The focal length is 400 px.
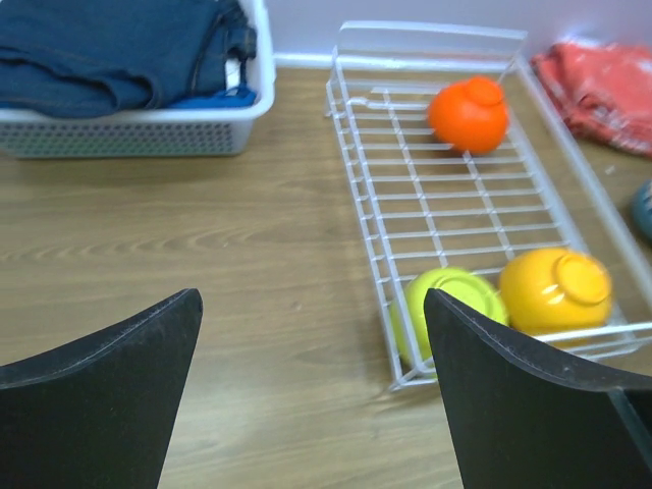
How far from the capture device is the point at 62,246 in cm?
43.1

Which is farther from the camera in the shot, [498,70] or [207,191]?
[498,70]

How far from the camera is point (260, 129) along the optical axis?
55.4cm

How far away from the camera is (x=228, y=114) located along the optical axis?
16.49 inches

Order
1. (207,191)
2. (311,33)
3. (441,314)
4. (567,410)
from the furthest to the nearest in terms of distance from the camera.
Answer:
(311,33) > (207,191) > (441,314) > (567,410)

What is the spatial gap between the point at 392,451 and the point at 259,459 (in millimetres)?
126

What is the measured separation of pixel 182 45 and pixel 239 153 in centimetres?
14.0

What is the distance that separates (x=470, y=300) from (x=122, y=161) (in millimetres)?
437

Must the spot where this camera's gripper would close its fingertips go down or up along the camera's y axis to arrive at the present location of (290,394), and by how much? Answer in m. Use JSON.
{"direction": "down", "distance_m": 0.124}

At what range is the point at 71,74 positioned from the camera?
377mm

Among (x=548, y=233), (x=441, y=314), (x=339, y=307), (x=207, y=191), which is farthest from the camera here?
(x=548, y=233)

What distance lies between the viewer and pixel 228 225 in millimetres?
473

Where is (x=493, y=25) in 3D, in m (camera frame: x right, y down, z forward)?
(0.276, -0.374, 0.662)

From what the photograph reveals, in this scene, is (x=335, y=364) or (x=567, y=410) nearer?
(x=567, y=410)

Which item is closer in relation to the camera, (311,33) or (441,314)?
(441,314)

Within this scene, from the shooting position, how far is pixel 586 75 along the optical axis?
24.20 inches

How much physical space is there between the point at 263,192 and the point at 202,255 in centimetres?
11.3

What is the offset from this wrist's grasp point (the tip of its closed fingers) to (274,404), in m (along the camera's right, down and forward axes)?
(-0.046, 0.131, 0.235)

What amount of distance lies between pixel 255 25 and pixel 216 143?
0.164 metres

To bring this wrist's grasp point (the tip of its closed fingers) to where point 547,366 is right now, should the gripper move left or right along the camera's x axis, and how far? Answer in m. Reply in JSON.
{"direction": "right", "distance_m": 0.049}

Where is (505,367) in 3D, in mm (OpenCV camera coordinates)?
(37, 24, 82)

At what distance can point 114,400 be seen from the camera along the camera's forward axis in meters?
0.092

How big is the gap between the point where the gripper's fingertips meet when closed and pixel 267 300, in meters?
0.294

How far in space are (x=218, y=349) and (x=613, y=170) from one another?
644 mm

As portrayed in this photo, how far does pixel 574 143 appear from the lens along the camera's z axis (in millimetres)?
640

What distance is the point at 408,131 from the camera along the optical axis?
23.39 inches

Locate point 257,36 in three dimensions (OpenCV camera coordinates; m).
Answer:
(-0.089, -0.265, 0.493)
